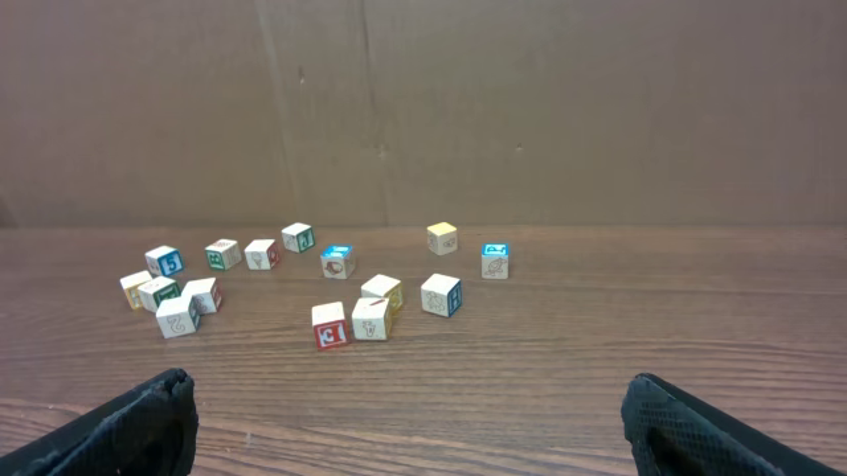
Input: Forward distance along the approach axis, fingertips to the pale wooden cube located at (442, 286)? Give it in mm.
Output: It's 301 mm.
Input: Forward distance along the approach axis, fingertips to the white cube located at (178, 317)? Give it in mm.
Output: It's 285 mm.
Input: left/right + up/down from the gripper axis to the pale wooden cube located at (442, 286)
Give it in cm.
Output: It's 2.1 cm right and 15.4 cm down.
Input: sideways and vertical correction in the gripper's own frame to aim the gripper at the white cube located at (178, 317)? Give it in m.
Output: Go 0.247 m left and 0.183 m down.
